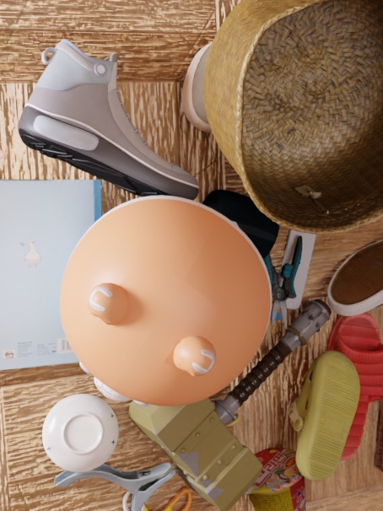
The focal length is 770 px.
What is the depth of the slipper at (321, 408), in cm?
115.8
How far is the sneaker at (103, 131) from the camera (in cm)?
102.5
